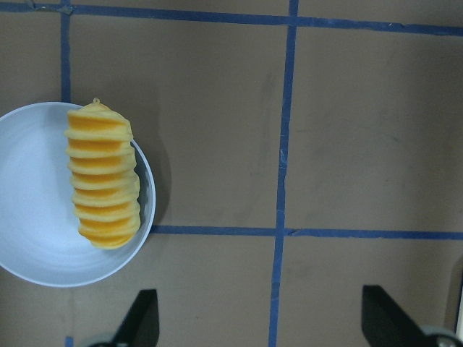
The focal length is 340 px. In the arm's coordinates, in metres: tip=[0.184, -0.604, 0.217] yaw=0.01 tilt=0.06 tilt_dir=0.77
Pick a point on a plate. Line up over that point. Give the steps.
Plate: at (44, 249)
Going straight down, the gripper lands at: (234, 209)
Error right in the image ≈ -0.220 m
Error up in the image ≈ -0.040 m
Image right, in the arm's axes = (cos(yaw), sin(yaw)) = (cos(0.01), sin(0.01)) = (1.000, 0.010)
Image up, in the arm's axes = (-sin(yaw), cos(yaw)) = (-0.010, 1.000)
Move = error right × image right + error up × image up = -0.220 × (1.000, 0.010) + (-0.040) × (-0.010, 1.000) = (-0.220, -0.042) m
New position = tip + move = (0.184, -0.604) + (-0.220, -0.042) = (-0.036, -0.646) m
Distance to move = √((-0.220)² + (-0.042)²) = 0.224 m
Lined up to begin with (within 0.02 m)? 0.224 ≥ 0.02, so no
